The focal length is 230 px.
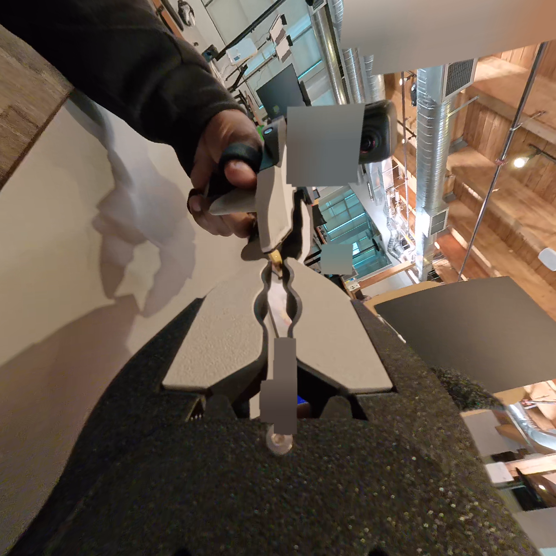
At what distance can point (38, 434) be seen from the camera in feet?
0.341

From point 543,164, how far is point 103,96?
169.44 inches

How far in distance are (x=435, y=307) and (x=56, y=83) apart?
2144 millimetres

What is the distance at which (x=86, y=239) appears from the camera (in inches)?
6.56

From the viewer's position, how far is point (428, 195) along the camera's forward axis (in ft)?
12.755

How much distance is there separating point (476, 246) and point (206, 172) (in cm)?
540.9

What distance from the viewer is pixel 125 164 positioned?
9.51 inches

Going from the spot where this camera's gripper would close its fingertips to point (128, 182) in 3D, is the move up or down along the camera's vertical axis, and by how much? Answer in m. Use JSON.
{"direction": "up", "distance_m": 0.085}

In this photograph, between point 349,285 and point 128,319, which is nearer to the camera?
point 128,319

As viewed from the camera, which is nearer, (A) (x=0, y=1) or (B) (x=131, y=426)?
(B) (x=131, y=426)

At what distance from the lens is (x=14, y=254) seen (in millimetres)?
126

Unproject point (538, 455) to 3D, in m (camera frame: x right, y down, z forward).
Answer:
(4.851, 3.314, 4.344)

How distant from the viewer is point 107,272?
169 millimetres

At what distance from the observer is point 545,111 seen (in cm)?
216.4

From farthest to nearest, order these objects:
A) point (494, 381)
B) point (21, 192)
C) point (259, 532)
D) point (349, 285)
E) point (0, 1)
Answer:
1. point (349, 285)
2. point (494, 381)
3. point (0, 1)
4. point (21, 192)
5. point (259, 532)

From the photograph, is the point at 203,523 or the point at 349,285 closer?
the point at 203,523

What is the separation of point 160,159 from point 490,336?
81.3 centimetres

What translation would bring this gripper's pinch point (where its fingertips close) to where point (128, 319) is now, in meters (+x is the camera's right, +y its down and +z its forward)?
(-0.107, 0.039, 0.023)

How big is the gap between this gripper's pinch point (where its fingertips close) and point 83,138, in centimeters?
21.6

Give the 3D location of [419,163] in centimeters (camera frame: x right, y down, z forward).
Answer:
(215.6, -174.5, 356.3)

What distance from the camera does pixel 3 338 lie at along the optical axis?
10.8 centimetres

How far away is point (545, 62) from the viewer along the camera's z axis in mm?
2234

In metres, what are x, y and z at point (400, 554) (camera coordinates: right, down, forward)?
(0.019, 0.043, 0.037)

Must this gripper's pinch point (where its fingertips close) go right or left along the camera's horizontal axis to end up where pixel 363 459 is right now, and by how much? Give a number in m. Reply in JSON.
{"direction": "right", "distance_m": 0.017}

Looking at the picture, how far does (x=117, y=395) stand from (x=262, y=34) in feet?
21.218

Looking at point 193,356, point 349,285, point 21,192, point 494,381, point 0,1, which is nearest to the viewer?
point 193,356
